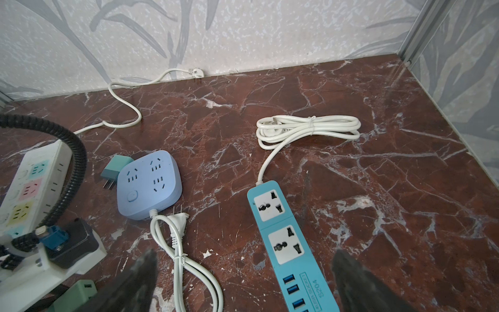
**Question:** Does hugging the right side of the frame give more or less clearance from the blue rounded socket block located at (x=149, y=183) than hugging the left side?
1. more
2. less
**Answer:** 1

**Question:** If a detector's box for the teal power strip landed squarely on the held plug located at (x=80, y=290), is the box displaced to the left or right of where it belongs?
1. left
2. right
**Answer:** 1

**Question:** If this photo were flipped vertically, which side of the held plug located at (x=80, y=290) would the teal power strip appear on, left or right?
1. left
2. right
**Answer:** 2

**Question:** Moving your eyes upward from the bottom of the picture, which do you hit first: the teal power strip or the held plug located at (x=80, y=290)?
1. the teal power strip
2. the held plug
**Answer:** 2

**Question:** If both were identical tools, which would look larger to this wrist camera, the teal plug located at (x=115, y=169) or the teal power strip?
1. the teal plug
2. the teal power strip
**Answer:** 2

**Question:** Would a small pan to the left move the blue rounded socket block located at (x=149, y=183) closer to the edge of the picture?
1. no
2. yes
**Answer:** 1

